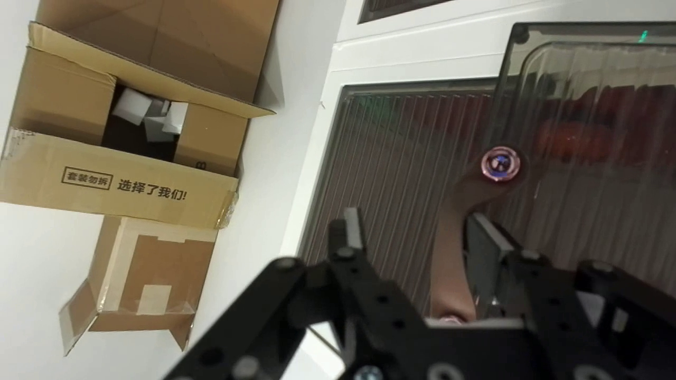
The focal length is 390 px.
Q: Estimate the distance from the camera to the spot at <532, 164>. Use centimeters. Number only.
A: 20.6
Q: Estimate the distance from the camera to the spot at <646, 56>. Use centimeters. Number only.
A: 17.8
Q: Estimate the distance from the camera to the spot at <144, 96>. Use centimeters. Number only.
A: 107.7
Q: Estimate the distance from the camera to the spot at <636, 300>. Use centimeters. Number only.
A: 10.5
